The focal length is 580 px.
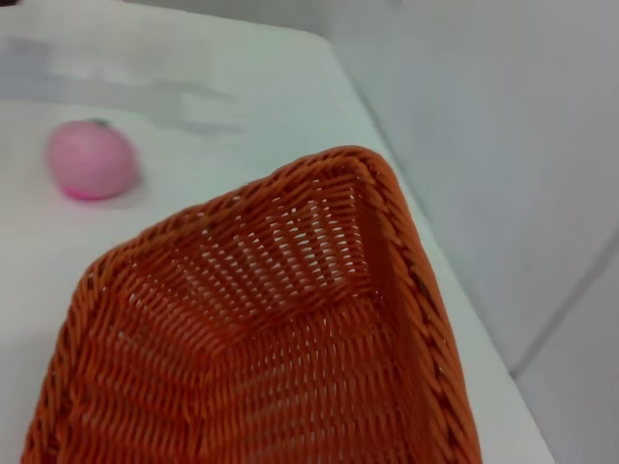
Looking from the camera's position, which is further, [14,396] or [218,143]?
[218,143]

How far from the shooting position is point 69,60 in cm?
59.9

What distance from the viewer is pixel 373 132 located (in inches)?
25.70

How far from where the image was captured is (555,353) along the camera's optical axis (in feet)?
1.336

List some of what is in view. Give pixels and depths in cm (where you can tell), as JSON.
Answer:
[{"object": "peach", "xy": [90, 160], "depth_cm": 43.9}, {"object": "orange basket", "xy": [272, 367]}]

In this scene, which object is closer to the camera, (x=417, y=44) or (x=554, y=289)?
(x=554, y=289)

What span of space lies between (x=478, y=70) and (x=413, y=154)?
0.123 metres

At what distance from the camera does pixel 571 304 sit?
0.391 metres

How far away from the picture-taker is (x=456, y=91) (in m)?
0.520

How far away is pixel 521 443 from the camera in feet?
1.342

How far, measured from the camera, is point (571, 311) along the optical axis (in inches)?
15.40

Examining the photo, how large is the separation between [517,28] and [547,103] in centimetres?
7.0

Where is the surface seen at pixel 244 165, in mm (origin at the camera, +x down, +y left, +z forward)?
(-63, 67, 548)

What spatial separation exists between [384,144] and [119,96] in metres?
0.278

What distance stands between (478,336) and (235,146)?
284 mm

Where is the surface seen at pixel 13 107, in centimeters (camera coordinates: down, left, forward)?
(-11.1, 26.7, 52.1)

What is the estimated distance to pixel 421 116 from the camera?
57.8 cm
